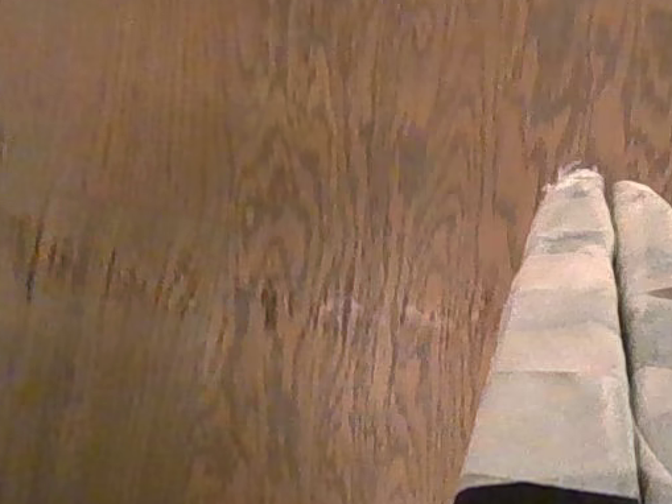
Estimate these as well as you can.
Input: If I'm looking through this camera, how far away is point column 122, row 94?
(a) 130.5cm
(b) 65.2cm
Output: (b) 65.2cm
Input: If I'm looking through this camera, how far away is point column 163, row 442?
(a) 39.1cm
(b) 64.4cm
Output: (b) 64.4cm
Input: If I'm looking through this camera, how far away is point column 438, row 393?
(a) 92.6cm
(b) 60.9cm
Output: (b) 60.9cm
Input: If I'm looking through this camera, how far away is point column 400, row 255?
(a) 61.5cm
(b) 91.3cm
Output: (a) 61.5cm
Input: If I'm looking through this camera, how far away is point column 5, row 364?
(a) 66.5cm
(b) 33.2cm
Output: (a) 66.5cm
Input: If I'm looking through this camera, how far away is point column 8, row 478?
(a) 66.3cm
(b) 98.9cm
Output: (a) 66.3cm
